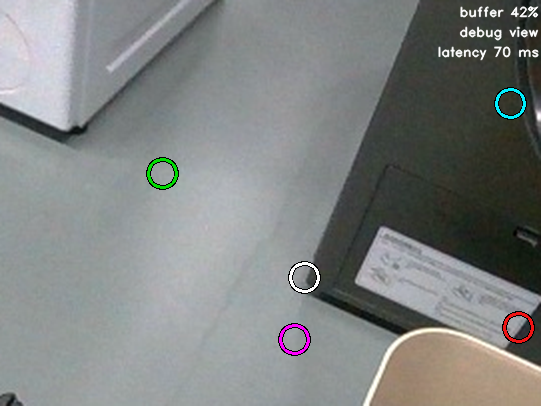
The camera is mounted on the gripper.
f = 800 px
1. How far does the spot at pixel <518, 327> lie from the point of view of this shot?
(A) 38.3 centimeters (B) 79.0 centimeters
(B) 79.0 centimeters
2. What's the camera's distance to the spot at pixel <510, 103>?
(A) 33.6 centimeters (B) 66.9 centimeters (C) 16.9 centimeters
(B) 66.9 centimeters
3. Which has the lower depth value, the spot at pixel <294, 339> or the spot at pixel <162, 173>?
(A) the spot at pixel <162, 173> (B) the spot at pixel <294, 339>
(B) the spot at pixel <294, 339>
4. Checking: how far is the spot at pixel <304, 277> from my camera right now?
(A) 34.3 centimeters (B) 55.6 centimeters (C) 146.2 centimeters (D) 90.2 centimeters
(D) 90.2 centimeters
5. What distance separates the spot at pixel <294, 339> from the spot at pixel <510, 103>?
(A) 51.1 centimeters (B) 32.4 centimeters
(B) 32.4 centimeters
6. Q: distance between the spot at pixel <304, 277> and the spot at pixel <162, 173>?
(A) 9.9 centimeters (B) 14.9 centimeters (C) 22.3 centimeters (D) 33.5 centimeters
(C) 22.3 centimeters
